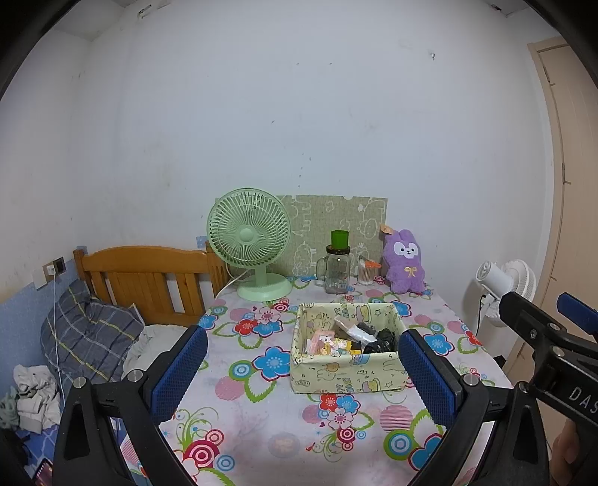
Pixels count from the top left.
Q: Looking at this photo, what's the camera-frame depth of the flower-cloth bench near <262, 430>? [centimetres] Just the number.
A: 27.9
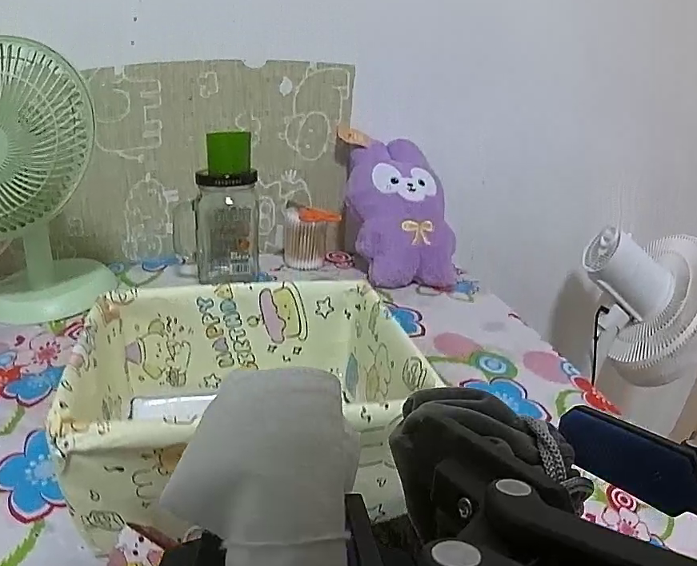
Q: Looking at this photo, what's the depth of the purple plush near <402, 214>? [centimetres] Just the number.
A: 63.0
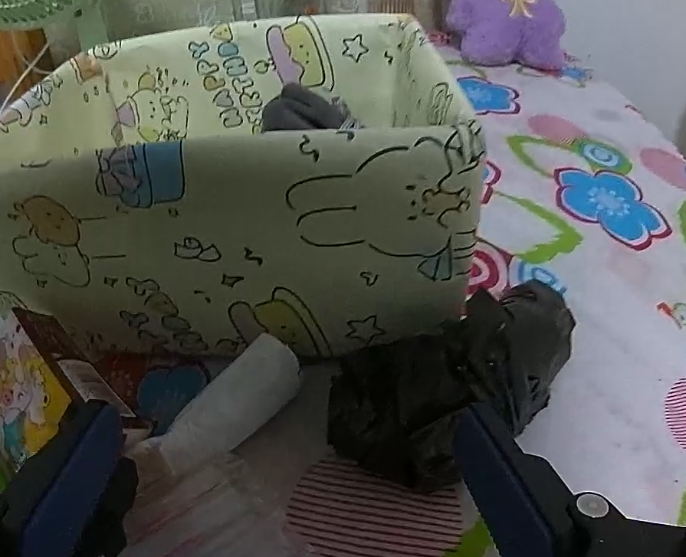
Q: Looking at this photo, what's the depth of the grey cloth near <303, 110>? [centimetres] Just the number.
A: 22.6
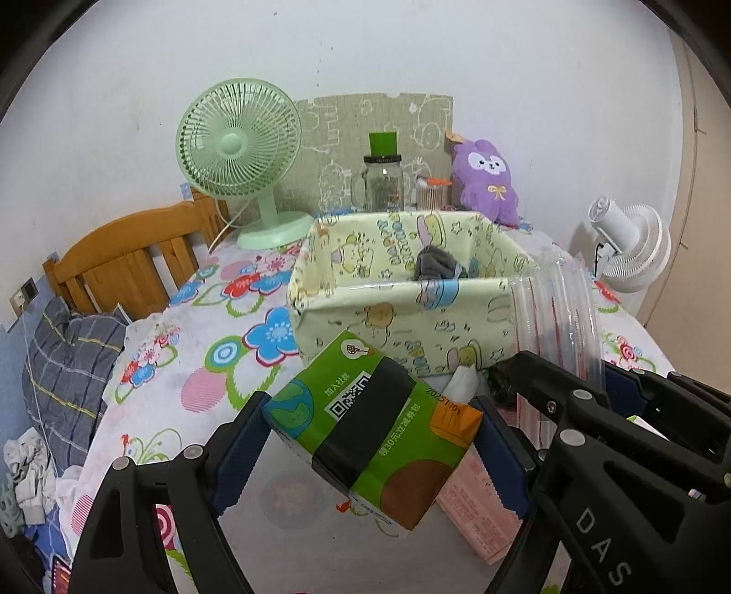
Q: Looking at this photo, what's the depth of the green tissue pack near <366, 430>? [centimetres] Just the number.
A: 9.5
